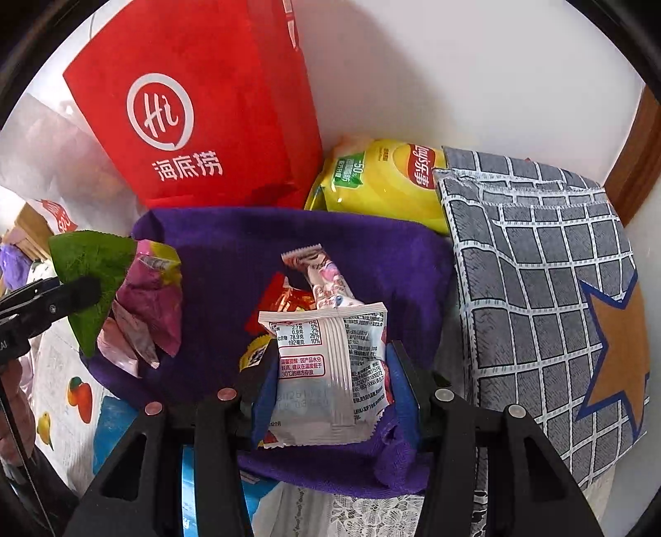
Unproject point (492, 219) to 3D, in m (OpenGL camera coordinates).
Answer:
(0.141, 0.055, -0.193)

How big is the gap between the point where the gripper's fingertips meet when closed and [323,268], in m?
0.073

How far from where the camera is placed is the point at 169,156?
0.184 meters

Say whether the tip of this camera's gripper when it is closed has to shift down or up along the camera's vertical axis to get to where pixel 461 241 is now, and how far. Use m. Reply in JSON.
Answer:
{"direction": "up", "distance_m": 0.064}

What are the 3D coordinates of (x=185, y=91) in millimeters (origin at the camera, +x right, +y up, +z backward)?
(-113, 142, -125)

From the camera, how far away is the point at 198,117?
0.147 m

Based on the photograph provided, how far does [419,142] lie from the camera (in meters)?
0.258

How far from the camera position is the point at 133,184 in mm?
220

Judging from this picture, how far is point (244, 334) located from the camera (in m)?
0.200

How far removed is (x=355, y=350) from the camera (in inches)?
4.49

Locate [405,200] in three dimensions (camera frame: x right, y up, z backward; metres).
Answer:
(0.064, 0.073, -0.216)

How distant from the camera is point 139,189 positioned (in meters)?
0.230

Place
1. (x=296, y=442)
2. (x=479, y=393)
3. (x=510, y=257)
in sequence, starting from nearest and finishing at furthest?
1. (x=296, y=442)
2. (x=479, y=393)
3. (x=510, y=257)

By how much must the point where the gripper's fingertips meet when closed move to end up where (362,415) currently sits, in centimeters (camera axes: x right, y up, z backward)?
(1.1, -2.5, 2.5)

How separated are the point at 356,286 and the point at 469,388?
119 mm

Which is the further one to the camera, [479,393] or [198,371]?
[198,371]

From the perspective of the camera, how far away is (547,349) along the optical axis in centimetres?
14.4

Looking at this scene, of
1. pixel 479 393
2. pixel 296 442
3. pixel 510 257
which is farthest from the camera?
pixel 510 257

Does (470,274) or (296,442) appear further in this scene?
(470,274)

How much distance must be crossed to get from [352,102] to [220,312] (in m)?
0.256

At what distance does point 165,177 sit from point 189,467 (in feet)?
0.863

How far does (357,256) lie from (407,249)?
44mm

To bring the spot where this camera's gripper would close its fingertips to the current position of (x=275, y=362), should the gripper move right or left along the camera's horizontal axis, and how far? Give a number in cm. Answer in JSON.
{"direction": "left", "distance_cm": 2.5}

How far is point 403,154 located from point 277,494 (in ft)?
1.028

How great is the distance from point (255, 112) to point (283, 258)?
0.125 meters

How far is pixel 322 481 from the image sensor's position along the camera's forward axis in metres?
0.116

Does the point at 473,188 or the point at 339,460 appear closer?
the point at 339,460
